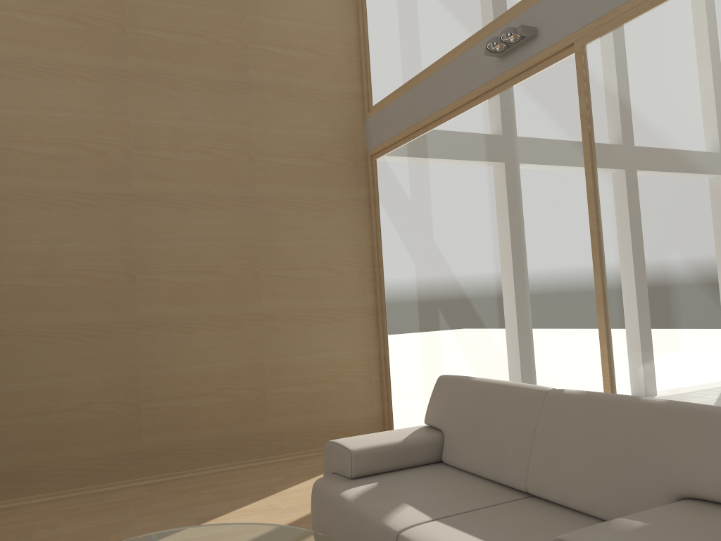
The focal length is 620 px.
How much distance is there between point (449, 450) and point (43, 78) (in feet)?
13.2

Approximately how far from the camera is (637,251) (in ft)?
10.4

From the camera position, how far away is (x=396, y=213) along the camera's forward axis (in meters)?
5.46

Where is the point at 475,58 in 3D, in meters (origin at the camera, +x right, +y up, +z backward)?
(0.80, 1.47, -4.32)

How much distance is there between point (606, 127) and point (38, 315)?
13.2ft

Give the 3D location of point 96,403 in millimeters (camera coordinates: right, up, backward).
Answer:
(-1981, -1003, -4692)

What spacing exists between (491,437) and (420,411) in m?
2.40

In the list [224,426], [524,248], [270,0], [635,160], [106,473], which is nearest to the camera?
[635,160]

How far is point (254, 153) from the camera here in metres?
5.39

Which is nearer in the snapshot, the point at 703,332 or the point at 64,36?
the point at 703,332

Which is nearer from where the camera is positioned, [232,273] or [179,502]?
[179,502]

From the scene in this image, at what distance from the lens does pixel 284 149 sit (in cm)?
551

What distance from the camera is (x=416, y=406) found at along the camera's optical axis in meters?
5.24

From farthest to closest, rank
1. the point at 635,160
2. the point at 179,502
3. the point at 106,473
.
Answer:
the point at 106,473 > the point at 179,502 > the point at 635,160

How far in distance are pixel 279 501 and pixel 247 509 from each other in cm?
23

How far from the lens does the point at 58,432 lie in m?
4.57

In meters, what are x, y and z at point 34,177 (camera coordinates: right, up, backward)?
(-2.42, 0.69, -4.64)

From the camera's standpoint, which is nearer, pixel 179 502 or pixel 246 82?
pixel 179 502

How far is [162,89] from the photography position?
5.10 metres

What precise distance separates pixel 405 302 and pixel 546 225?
1.81 m

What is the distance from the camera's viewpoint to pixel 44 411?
454 centimetres

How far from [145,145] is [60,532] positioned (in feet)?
9.39

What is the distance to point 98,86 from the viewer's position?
16.0 feet
